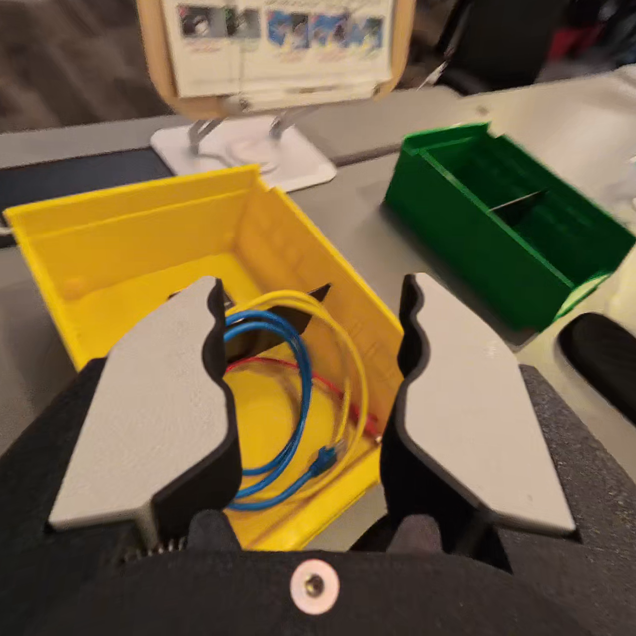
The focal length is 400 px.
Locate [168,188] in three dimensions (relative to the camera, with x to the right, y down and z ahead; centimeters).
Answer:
(-12.9, -11.3, 34.6)

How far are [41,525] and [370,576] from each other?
4.8cm

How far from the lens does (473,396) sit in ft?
0.270

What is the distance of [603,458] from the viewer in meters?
0.071

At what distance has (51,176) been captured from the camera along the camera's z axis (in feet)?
1.468

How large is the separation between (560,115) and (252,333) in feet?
4.125

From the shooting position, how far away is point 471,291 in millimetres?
533

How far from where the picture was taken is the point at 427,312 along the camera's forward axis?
107 millimetres

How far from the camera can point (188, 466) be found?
0.223ft

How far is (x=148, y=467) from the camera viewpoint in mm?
68

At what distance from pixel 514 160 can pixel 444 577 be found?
689 millimetres

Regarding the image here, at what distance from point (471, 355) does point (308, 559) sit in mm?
59

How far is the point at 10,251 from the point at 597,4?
5705 millimetres

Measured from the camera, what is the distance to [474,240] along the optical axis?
499 mm

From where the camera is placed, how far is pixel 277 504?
29.9 cm

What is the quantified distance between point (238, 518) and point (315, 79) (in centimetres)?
43.0

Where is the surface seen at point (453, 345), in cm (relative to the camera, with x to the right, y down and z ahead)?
(3.3, 0.6, 9.6)

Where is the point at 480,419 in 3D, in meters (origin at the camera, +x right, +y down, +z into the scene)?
(0.031, 0.019, 0.077)
